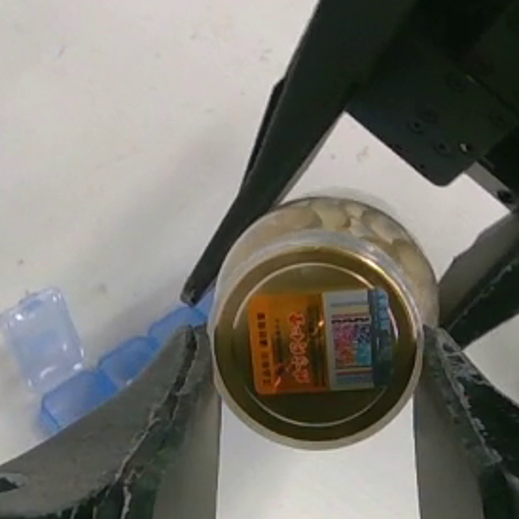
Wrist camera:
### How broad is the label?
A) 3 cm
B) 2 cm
B) 2 cm

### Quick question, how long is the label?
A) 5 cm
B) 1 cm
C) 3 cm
C) 3 cm

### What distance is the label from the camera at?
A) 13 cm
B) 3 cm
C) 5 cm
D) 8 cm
A) 13 cm

